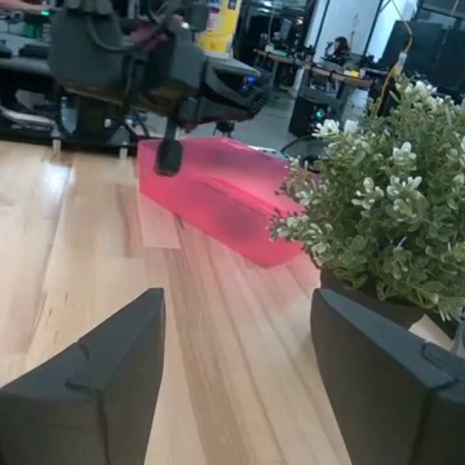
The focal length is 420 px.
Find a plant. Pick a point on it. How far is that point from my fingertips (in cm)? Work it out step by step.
Where the fingertips would meet: pixel (243, 306), depth ≈ 10.9 cm
Plant: pixel (432, 224), depth ≈ 23.1 cm
Ahead = object depth − fingertip depth = 23.1 − 10.9 = 12.2 cm
Right of the fingertips ≈ 11.7 cm
Down from the fingertips ≈ -2.5 cm
Total distance = √(ahead² + right² + down²) = √(12.2² + 11.7² + (-2.5)²) = 17.1 cm
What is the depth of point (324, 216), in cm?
27.4
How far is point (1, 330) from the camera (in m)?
0.309
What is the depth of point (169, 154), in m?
0.428
